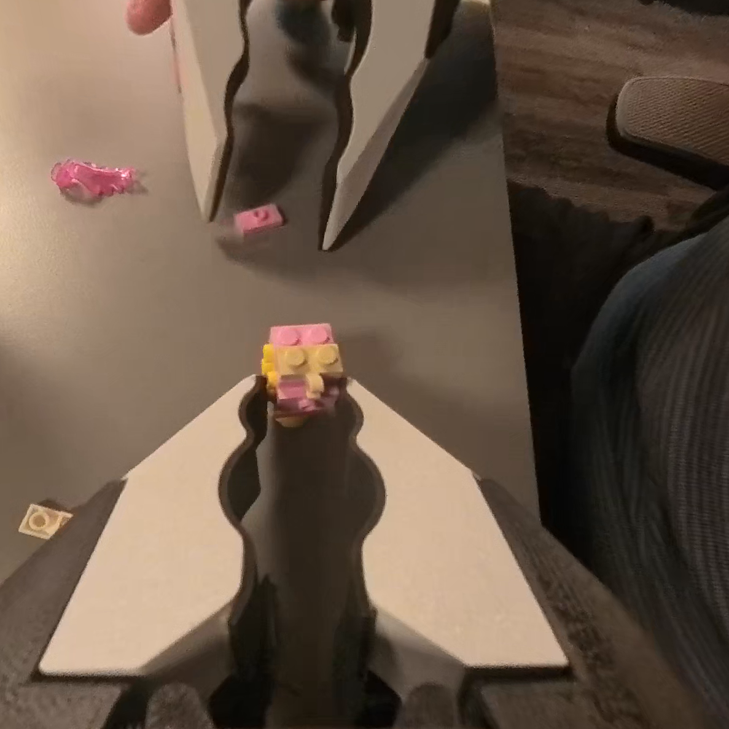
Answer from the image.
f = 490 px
how far past pixel (190, 704) is the tabletop located at (38, 355), depth-wise
Give it in cm.
Roughly 9.5 cm farther from the camera.
Pick the farther one: pixel (81, 645) or pixel (494, 99).
Pixel (494, 99).
Quick one: depth of pixel (219, 257)? Give it in cm.
Around 17.9 cm.
depth from camera for pixel (689, 610)
Give it in cm.
Estimated at 17.8 cm.
Could you tell me how far apart pixel (689, 610) and the tabletop located at (38, 355) really are? Give it in cm.
Roughly 23.6 cm.
